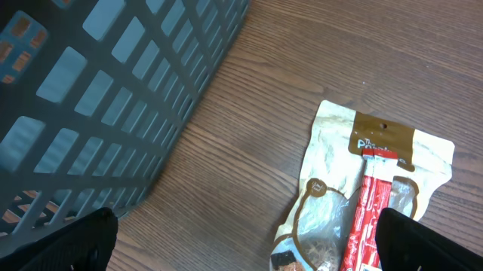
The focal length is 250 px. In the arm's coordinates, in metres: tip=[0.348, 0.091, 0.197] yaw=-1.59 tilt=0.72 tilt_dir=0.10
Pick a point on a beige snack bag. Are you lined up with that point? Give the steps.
Beige snack bag: pixel (348, 131)
Going straight down, the gripper lands at: (257, 207)
Gap right in the picture ≈ 0.109 m
Gap up in the picture ≈ 0.090 m
Picture right, in the arm's axes = (cos(yaw), sin(yaw)) = (cos(-1.59), sin(-1.59)) = (-0.019, -1.000)
Picture up, in the arm's axes = (-sin(yaw), cos(yaw)) = (1.000, -0.019)
Move = gap right · picture right + gap up · picture up = 0.109 · (-0.019, -1.000) + 0.090 · (1.000, -0.019) = (0.088, -0.111) m
New position = tip + move = (0.348, 0.091) + (0.088, -0.111) = (0.436, -0.020) m
Distance to move = √(0.088² + (-0.111)²) = 0.142 m
Lined up (within 0.02 m)? 0.142 ≥ 0.02, so no
